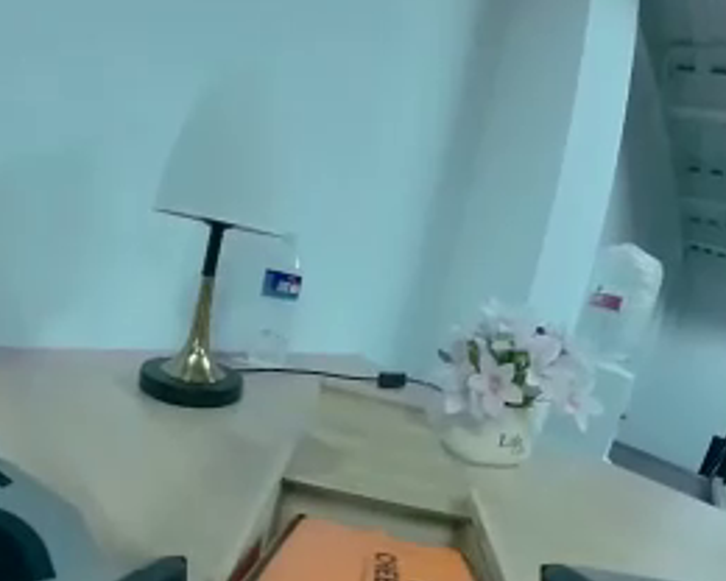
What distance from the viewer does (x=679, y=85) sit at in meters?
2.311

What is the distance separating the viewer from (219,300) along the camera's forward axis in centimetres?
70.4

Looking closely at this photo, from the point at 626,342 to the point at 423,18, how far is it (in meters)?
1.241

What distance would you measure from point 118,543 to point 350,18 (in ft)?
2.976

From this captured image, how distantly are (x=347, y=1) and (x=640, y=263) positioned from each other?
1269mm

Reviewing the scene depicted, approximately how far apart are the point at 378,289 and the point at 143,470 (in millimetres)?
753

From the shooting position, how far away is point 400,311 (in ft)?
3.518

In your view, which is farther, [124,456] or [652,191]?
[652,191]

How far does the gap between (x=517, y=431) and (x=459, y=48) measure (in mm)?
971

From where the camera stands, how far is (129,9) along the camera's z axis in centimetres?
51.9

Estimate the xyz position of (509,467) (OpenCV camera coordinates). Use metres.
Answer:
(0.182, 0.215, 0.471)

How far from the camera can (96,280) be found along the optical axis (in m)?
0.559

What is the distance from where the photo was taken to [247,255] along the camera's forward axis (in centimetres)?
72.4

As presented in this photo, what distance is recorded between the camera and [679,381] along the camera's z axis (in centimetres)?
387.5

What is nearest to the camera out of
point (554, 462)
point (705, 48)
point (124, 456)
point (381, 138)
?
point (124, 456)

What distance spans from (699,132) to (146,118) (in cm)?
373.7

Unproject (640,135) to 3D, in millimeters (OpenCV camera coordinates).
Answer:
(1606, -960, 2196)

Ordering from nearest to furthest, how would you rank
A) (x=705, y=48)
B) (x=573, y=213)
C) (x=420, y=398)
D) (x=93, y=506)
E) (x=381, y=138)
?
1. (x=93, y=506)
2. (x=420, y=398)
3. (x=381, y=138)
4. (x=573, y=213)
5. (x=705, y=48)

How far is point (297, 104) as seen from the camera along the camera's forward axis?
74.7cm

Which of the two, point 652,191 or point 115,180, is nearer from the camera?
point 115,180

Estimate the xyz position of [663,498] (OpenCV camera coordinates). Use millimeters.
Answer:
(408, 267, 448)

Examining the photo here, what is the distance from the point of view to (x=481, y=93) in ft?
3.687
